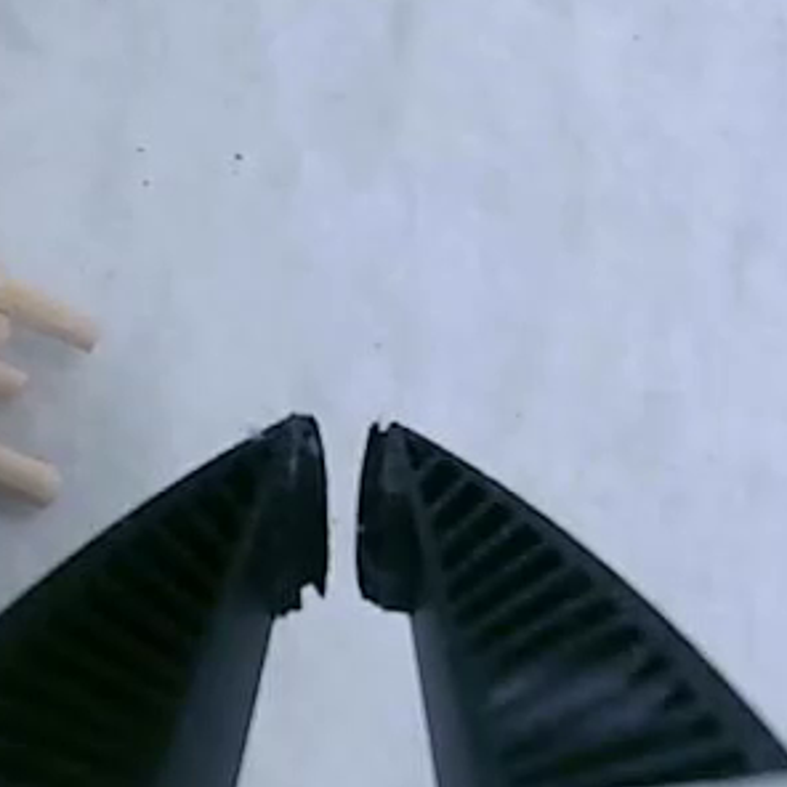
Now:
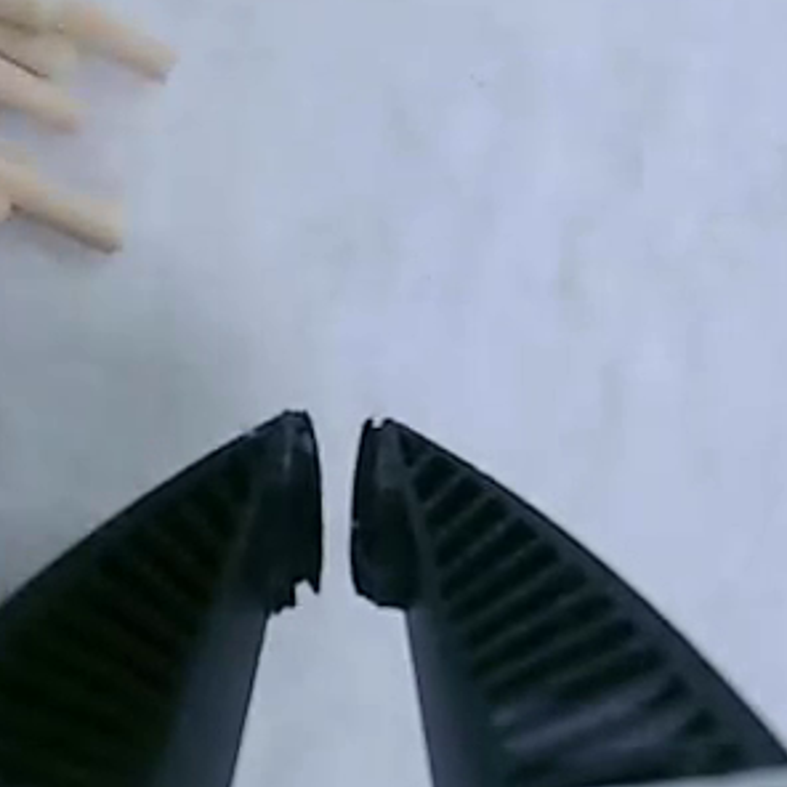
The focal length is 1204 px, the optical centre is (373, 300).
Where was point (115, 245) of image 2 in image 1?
[48, 499]
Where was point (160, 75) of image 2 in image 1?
[89, 345]
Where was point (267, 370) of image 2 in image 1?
hidden
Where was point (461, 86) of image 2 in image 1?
[357, 341]
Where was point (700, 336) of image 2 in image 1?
hidden
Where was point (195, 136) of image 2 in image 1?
[119, 394]
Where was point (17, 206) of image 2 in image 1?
out of view
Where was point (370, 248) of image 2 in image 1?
hidden
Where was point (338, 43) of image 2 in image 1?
[247, 308]
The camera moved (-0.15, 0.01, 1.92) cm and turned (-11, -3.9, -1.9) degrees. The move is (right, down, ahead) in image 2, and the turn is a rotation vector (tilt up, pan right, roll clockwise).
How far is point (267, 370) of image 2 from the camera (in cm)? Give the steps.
Match in image 1: hidden, so can't triangulate
Estimated depth ≈ 15.5 cm
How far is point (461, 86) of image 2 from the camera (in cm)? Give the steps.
Match in image 1: (357, 341)
Lens distortion: small
Without the rotation = (357, 341) rotated by (11, 3.9, 1.9) degrees = (442, 109)
Parallax in y = 109 − 86 = 23 px
Pixels from centre = 109 − 300 = -191 px
Depth = (focal length × move down − pixels from centre × move ahead) / parallax = (1204 × 0.01 − (-191) × 1.92) / 23 = (12.04 − (-366.72)) / 23 = 378.76 / 23 = 16.5 cm
